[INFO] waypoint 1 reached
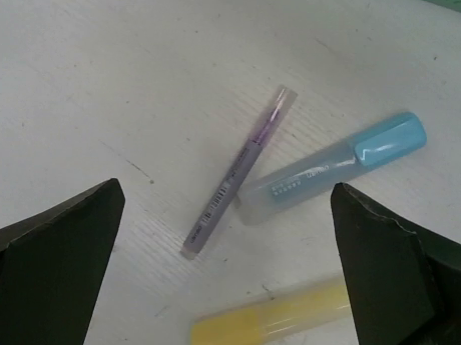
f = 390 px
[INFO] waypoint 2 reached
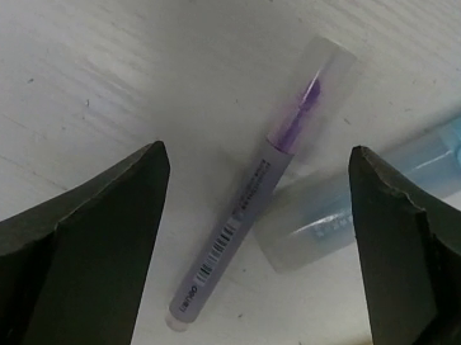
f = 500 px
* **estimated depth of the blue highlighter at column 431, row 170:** 16.7 cm
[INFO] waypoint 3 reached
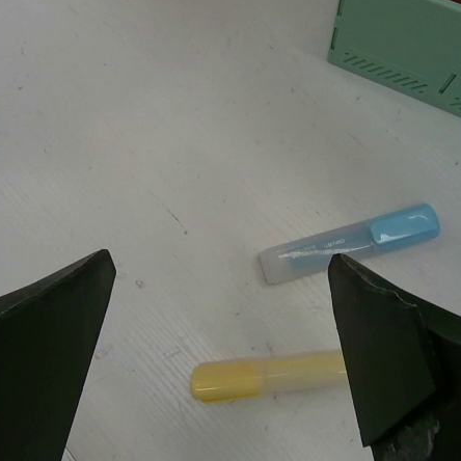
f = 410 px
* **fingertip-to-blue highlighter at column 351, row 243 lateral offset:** 8.0 cm right
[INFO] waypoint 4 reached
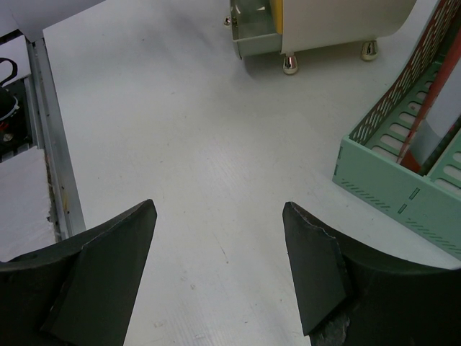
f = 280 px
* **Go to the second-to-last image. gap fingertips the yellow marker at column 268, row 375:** 12.7 cm
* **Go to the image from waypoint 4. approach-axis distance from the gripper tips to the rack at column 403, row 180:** 8.4 cm
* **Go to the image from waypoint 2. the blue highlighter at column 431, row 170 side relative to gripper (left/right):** right
